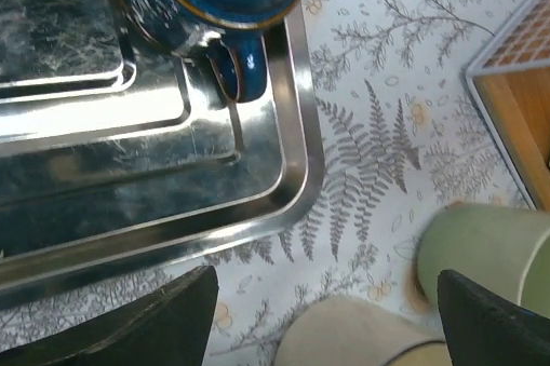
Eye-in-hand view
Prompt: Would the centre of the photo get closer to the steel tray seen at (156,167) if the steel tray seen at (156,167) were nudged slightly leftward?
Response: no

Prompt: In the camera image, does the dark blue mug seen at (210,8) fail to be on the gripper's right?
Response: yes

